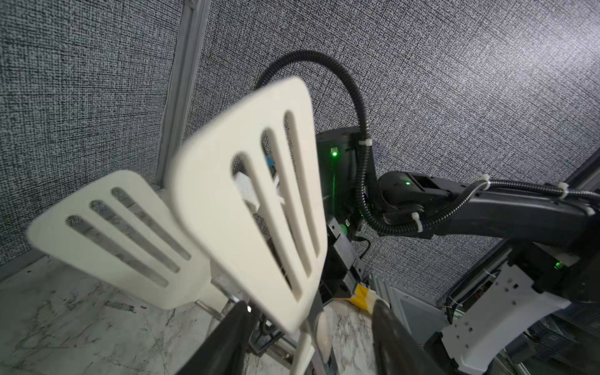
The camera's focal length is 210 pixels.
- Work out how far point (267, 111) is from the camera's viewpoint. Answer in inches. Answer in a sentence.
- Point (267, 111) sits 2.1 in from the camera.
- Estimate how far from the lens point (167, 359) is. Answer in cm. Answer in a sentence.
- Relative to the camera, point (167, 359) sits at a depth of 31.4 cm.
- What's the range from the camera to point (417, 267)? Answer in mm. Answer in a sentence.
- Point (417, 267) sits 692 mm from the camera.
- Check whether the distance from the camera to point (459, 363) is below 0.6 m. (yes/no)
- Yes.
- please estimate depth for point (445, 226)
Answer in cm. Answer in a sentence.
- Measured from the camera, point (445, 226) is 25.4 cm away.
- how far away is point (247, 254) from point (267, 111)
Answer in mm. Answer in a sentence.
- The Euclidean distance from point (267, 111) to point (247, 254) measures 35 mm.
